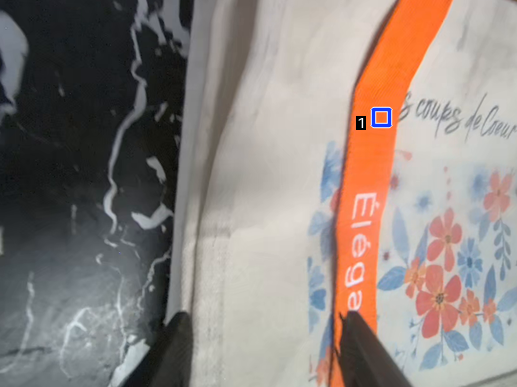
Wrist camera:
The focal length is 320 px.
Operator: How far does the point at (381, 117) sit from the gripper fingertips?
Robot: 0.106 m in a straight line.
